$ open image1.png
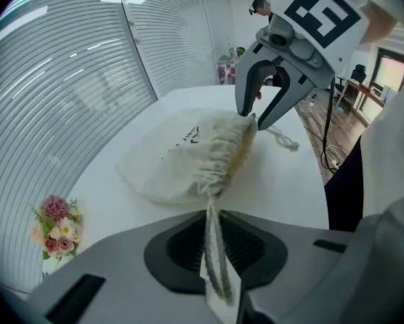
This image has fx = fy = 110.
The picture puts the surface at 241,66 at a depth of 10.8 centimeters.
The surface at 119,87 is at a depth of 34.2 centimeters.
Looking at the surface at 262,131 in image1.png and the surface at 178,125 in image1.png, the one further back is the surface at 178,125 in image1.png.
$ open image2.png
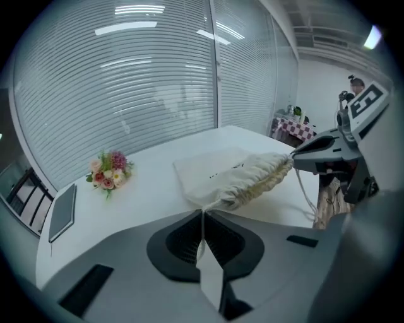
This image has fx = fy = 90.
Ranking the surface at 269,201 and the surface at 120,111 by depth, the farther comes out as the surface at 120,111.
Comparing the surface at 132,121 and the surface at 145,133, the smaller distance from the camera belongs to the surface at 132,121.
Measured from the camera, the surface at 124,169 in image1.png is 22.8 centimeters away.
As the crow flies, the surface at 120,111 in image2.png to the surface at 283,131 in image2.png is 193.3 centimeters.
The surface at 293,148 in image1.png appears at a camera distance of 16.3 centimeters.
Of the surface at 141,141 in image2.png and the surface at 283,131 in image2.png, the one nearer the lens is the surface at 141,141 in image2.png.
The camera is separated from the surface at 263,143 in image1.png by 18.7 centimeters.
